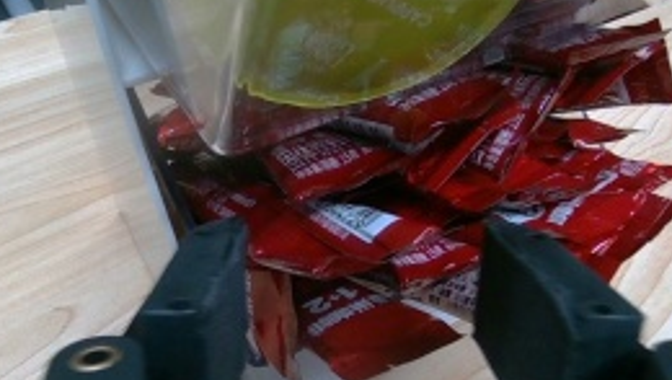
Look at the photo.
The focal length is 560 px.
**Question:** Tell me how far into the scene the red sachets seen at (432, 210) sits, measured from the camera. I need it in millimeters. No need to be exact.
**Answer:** 135

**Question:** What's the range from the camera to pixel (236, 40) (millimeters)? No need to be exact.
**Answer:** 81

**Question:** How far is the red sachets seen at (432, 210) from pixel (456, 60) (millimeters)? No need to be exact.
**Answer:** 38

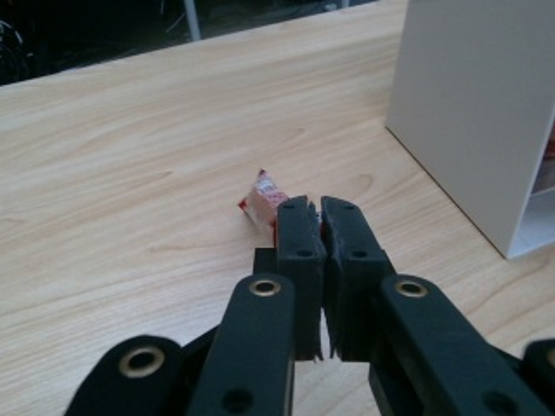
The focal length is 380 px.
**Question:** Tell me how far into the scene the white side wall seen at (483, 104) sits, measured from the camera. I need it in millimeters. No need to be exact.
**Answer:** 181

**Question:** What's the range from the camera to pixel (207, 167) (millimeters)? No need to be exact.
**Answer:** 252

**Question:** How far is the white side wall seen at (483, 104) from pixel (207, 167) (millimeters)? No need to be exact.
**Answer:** 164

